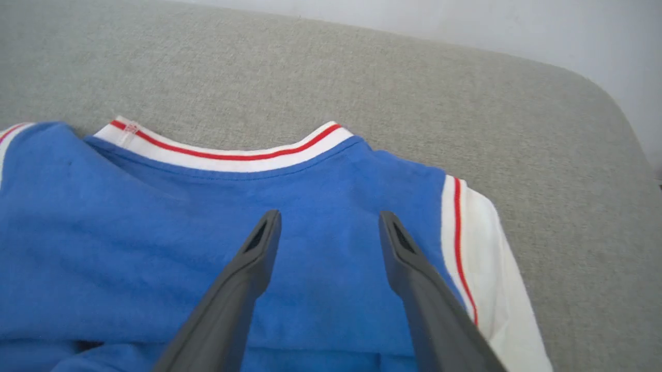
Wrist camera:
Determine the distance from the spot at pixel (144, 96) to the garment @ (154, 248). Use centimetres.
14.3 cm
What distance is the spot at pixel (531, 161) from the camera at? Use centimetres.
21.6 cm
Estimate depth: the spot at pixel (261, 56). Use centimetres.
24.3 cm
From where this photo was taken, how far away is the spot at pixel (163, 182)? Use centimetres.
16.1 cm
